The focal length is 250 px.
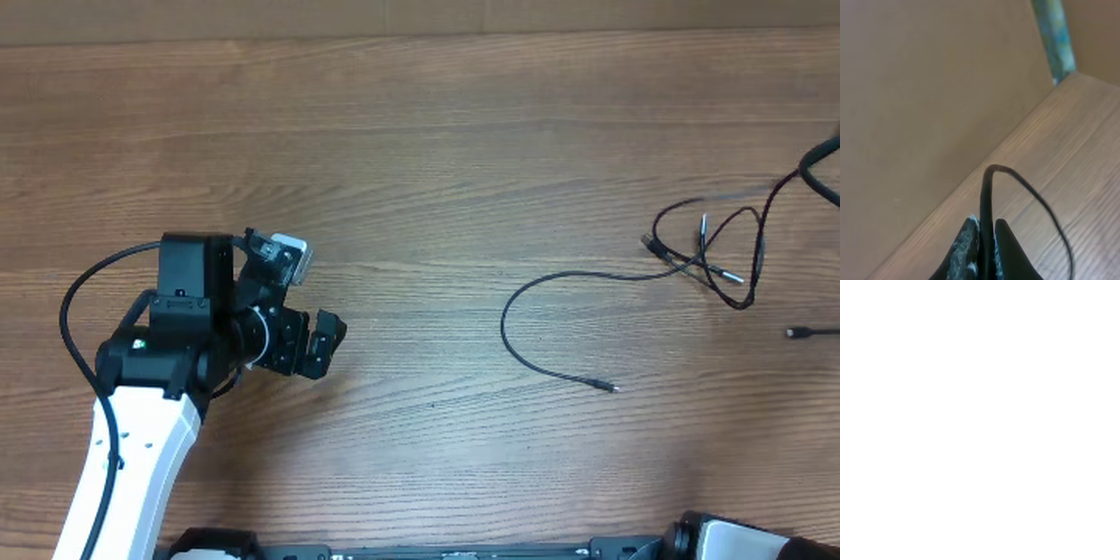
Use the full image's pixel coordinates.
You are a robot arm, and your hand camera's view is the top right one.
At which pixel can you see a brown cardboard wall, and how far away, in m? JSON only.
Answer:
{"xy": [863, 102], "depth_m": 0.413}

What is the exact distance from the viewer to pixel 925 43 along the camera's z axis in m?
0.426

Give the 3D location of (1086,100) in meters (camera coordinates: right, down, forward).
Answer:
(0.258, -0.097, 0.599)

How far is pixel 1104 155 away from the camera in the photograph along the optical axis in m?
0.501

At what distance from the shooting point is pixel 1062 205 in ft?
1.589

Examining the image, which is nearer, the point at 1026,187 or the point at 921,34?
the point at 921,34

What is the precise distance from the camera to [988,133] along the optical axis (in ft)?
1.977

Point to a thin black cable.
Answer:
(1024, 184)

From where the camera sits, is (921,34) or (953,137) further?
(953,137)

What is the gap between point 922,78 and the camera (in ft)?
1.481

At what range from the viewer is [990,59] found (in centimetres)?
51.3

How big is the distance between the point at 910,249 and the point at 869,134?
301 millimetres

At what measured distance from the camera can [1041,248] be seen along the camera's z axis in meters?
0.458

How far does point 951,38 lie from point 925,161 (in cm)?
25.0

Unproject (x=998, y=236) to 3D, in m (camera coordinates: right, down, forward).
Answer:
(0.006, 0.030, 0.078)

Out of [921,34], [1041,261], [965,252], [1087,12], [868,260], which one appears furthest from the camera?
[868,260]

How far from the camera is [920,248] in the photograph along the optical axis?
57.7cm

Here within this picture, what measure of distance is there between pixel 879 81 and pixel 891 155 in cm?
14.4

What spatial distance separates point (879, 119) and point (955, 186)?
0.260 meters
